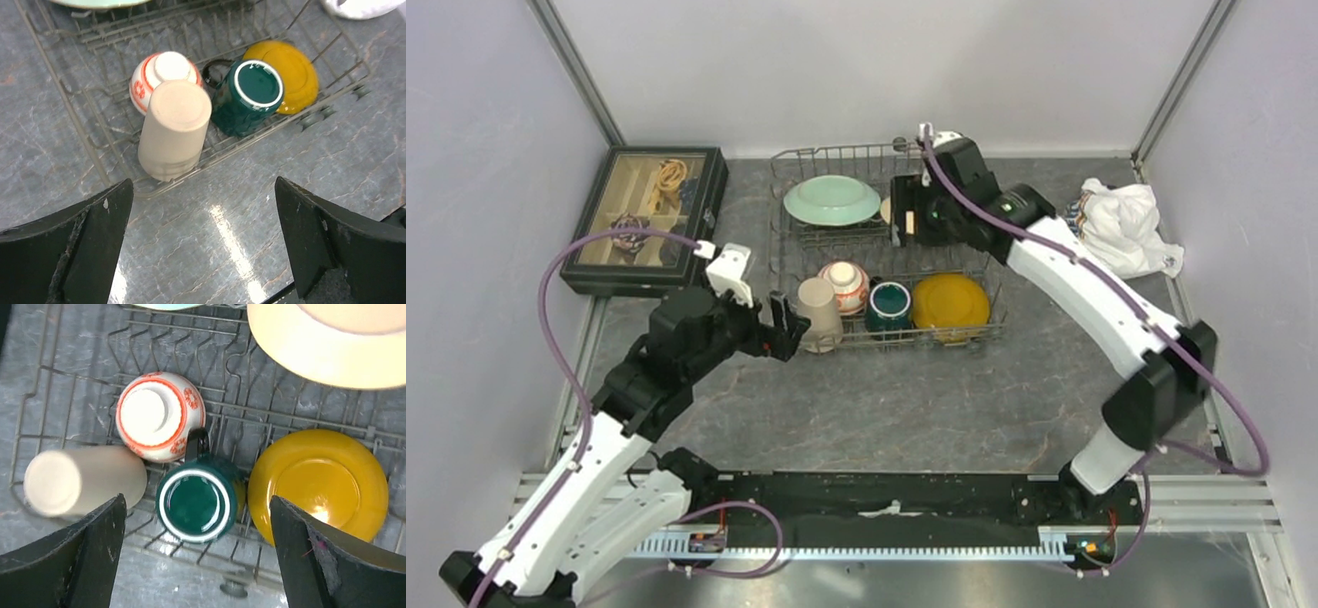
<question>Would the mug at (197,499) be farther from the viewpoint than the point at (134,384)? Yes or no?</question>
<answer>No</answer>
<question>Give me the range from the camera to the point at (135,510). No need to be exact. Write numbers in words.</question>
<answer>Forty-one centimetres</answer>
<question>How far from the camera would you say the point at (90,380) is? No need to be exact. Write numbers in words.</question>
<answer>Forty-one centimetres</answer>
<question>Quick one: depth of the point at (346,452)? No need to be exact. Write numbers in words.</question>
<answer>Thirty-two centimetres</answer>
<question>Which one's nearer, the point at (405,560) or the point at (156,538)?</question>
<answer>The point at (405,560)</answer>
